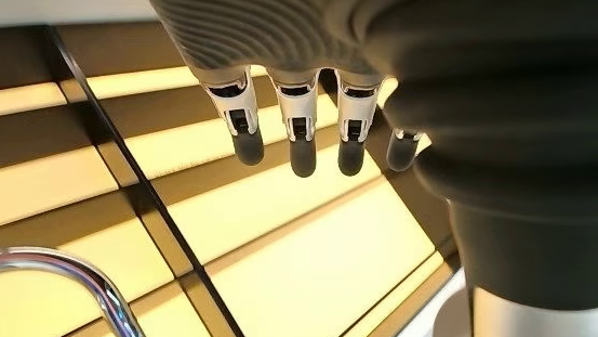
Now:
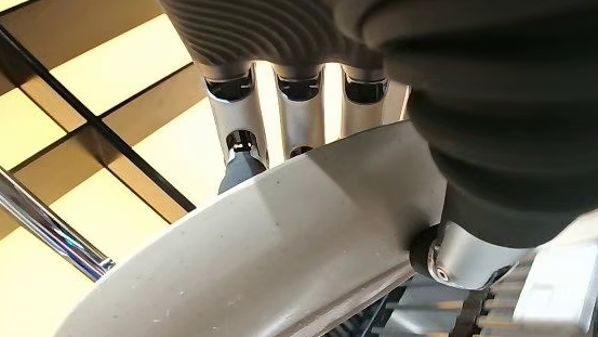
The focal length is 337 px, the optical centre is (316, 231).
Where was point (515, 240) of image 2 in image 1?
on the gripper
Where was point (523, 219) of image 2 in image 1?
on the gripper
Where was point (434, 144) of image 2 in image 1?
on the gripper
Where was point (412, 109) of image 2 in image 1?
on the gripper
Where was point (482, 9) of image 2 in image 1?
on the gripper
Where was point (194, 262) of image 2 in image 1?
out of view
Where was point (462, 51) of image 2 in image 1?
on the gripper
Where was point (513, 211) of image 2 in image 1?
on the gripper
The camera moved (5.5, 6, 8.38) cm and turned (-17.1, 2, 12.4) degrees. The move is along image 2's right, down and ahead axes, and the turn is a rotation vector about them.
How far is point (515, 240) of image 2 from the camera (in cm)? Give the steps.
In image 1: it moves with the camera, so can't triangulate
Depth ≈ 7.9 cm
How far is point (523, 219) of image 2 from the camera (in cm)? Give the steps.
In image 1: it moves with the camera, so can't triangulate
Depth ≈ 6.9 cm
